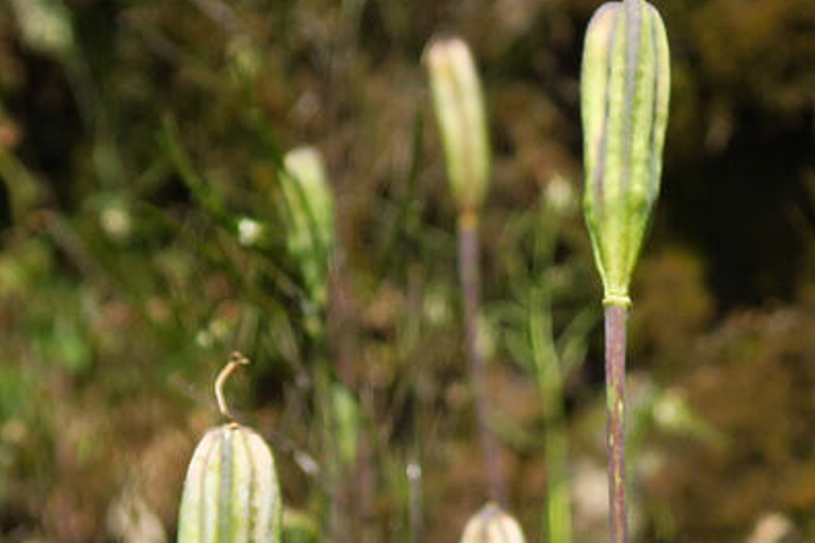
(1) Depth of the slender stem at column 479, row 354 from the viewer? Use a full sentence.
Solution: From the viewpoint of this photo, the slender stem at column 479, row 354 is 36.5 cm away.
